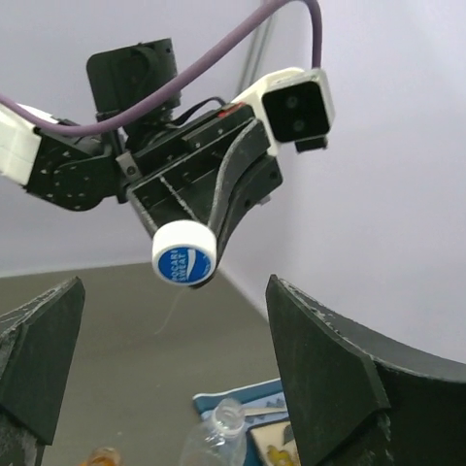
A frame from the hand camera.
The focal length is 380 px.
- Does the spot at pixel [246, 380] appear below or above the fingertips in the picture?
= Below.
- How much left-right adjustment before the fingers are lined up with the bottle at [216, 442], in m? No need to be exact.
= right 0.03
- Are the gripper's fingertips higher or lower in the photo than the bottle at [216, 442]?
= Higher.
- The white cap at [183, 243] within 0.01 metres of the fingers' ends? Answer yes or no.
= No.
